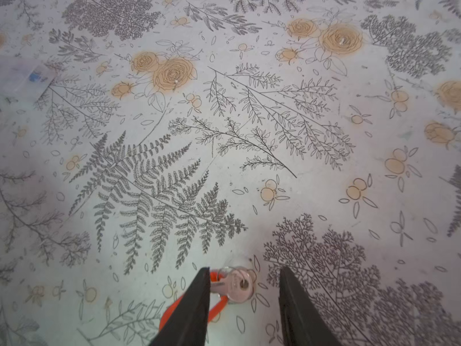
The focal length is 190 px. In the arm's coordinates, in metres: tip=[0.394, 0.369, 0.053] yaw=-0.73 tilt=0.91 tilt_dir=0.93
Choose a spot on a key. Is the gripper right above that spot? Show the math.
Key: pixel (238, 287)
Spot straight below the gripper: (248, 275)
Offset right in the picture ≈ -0.007 m
Offset up in the picture ≈ -0.006 m
Picture right, in the arm's axes = (cos(yaw), sin(yaw)) = (cos(-0.73), sin(-0.73)) = (0.745, -0.667)
Picture up, in the arm's axes = (-sin(yaw), cos(yaw)) = (0.667, 0.745)
Move = offset right * picture right + offset up * picture up = -0.007 * (0.745, -0.667) + (-0.006) * (0.667, 0.745) = (-0.009, 0.000) m
Target = tip + move = (0.394, 0.369) + (-0.009, 0.000) = (0.385, 0.369) m
Distance to move = sqrt((-0.009)^2 + 0.000^2) = 0.009 m
Lined up (within 0.02 m)? 0.009 < 0.02, so yes
